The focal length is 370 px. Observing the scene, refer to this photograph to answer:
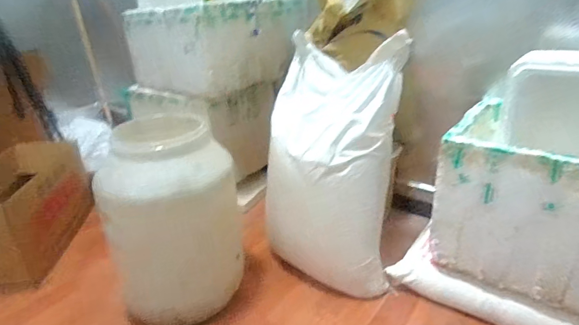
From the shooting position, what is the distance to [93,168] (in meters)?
1.850

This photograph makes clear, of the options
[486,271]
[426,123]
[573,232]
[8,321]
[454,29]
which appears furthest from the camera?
[426,123]

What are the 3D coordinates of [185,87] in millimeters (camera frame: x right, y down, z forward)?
(-472, -338, 1651)

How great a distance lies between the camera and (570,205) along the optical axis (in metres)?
0.884

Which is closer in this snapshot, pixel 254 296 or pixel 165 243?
pixel 165 243

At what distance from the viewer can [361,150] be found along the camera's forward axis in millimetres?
1073

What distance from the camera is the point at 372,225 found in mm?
1173

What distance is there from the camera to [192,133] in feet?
3.370

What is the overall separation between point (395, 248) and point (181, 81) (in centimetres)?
123.1

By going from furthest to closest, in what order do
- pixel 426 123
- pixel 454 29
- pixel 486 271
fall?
pixel 426 123
pixel 454 29
pixel 486 271

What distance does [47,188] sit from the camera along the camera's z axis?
1.438 metres

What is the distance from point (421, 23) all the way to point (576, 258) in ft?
3.153

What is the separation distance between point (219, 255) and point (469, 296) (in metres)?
0.737

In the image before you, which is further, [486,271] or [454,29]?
[454,29]

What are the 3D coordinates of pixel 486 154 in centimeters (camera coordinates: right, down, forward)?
(48.8, -2.0, 94.8)

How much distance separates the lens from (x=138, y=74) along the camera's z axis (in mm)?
1771

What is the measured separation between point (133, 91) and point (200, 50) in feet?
1.990

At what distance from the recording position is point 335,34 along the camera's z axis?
1.307m

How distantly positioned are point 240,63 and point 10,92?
1.184m

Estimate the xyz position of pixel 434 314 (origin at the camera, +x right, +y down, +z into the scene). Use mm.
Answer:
(443, 465, 1182)

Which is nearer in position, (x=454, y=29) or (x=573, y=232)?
(x=573, y=232)

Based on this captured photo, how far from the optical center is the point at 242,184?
172.9cm

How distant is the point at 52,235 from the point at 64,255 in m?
0.094
